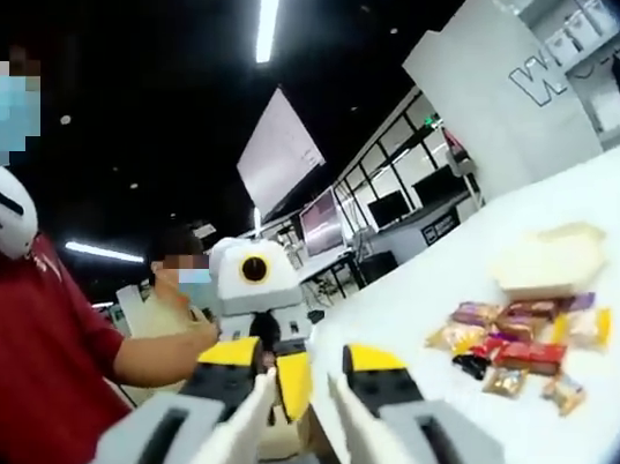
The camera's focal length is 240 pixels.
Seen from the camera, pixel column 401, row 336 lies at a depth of 1.1 ft.
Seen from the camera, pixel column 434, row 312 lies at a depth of 1.2 ft.
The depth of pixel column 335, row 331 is 1.7 ft.
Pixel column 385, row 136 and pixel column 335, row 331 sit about 14.0 ft from each other.
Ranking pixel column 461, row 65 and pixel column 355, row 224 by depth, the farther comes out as pixel column 355, row 224.
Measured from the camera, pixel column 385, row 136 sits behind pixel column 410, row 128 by 1.9 ft.
